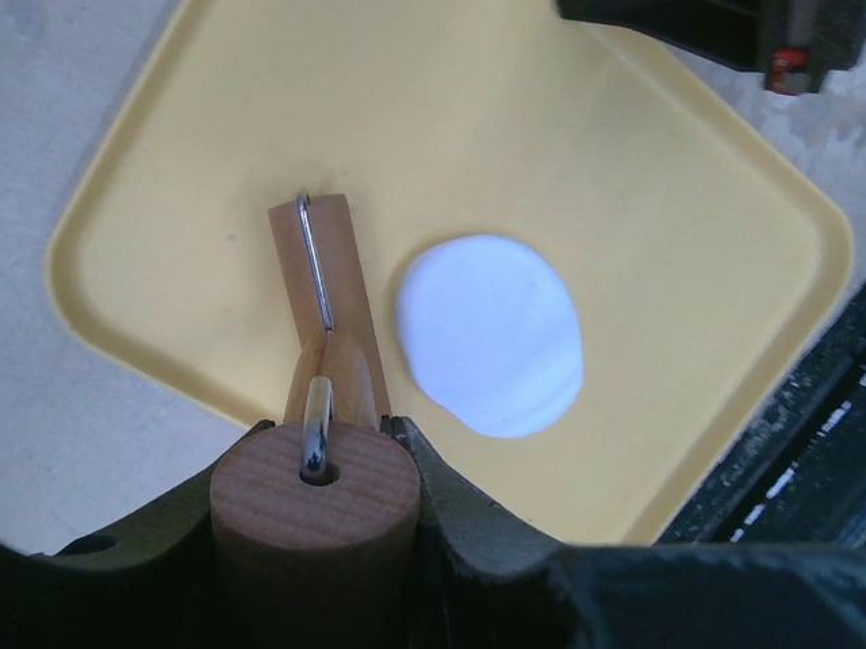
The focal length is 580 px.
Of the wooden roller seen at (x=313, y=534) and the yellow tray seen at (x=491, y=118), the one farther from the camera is the yellow tray.
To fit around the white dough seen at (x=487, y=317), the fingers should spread 3.0 inches.
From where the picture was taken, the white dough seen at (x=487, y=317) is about 9.8 inches away.
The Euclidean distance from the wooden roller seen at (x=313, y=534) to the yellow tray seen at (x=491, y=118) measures 8.0 inches.
